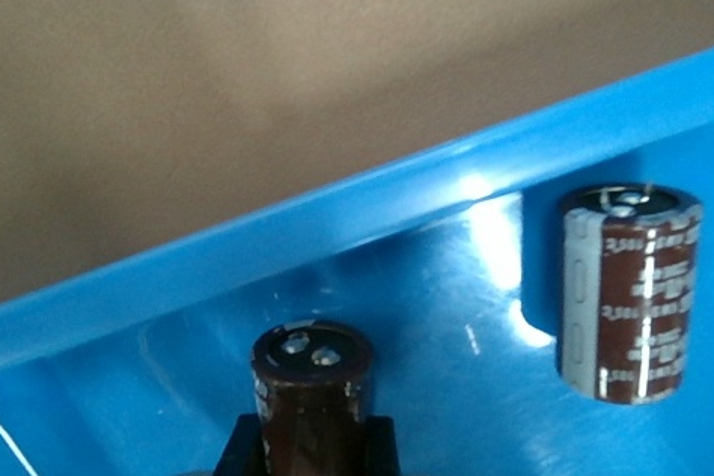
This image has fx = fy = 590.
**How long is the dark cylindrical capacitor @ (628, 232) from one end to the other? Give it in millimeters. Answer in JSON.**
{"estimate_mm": 52}

